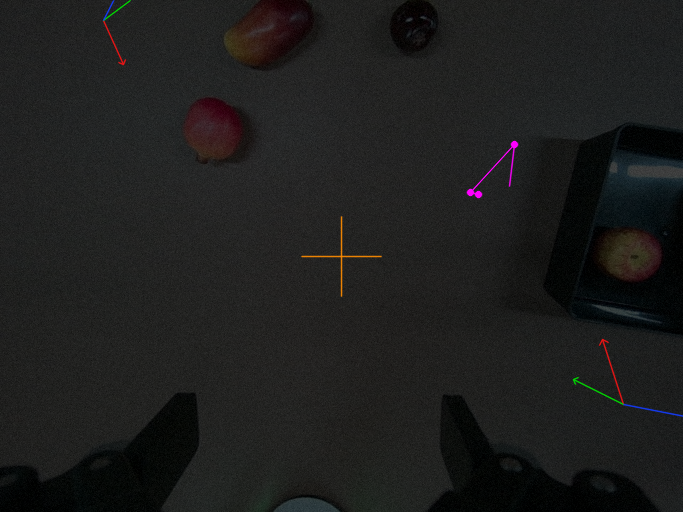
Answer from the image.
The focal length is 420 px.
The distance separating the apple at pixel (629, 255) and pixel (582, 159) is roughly 14 centimetres.
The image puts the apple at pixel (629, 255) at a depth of 53 centimetres.
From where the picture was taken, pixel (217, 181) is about 61 centimetres away.
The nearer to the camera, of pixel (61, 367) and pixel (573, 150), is pixel (573, 150).
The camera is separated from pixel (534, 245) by 61 centimetres.
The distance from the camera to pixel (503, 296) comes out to 62 centimetres.
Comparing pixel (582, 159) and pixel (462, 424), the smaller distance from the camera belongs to pixel (462, 424).
